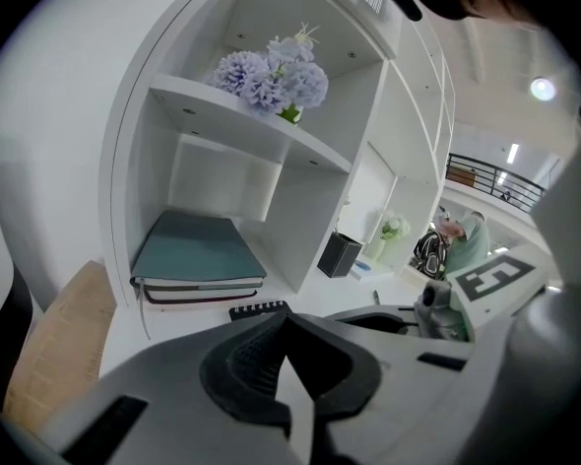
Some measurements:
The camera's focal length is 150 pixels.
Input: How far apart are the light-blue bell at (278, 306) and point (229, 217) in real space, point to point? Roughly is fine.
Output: light-blue bell not visible
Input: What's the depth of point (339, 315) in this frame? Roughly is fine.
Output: 137 mm
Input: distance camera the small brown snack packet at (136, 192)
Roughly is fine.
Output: no small brown snack packet in view
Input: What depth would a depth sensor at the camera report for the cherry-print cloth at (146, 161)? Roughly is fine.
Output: not visible
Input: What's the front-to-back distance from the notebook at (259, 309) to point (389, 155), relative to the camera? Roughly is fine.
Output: 347 mm
